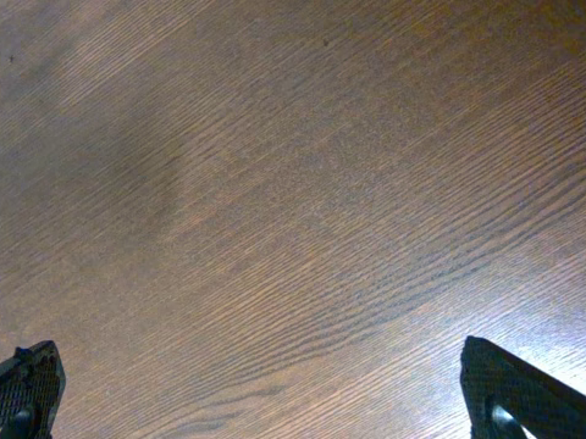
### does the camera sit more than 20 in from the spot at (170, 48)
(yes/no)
no

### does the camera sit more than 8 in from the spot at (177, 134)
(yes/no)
yes

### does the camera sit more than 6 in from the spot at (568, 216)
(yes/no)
yes

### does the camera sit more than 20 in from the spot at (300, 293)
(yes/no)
no

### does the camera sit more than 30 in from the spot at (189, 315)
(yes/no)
no

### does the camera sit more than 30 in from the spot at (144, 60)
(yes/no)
no

